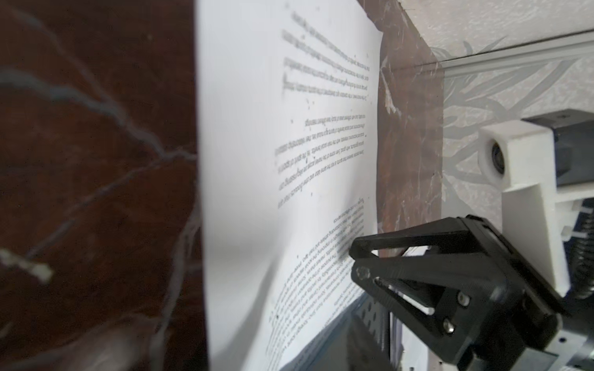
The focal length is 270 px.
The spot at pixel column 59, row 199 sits 6.1 cm from the camera.
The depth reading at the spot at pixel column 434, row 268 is 15.6 cm.
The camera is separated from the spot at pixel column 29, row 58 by 5.5 cm.
